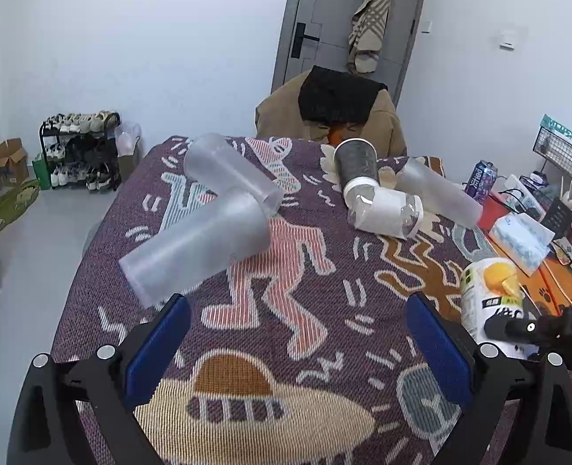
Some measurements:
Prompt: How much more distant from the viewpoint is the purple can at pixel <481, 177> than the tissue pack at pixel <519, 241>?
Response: 123 mm

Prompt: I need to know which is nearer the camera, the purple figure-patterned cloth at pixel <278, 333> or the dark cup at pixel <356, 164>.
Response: The purple figure-patterned cloth

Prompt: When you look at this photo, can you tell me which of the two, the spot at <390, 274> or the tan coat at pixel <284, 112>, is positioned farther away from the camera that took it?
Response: The tan coat at pixel <284, 112>

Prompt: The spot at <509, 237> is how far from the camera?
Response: 414 mm

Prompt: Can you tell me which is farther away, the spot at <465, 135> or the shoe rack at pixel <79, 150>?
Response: The shoe rack at pixel <79, 150>

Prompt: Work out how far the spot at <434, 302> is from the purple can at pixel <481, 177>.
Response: 413 mm

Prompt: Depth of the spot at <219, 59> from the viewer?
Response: 1388 mm

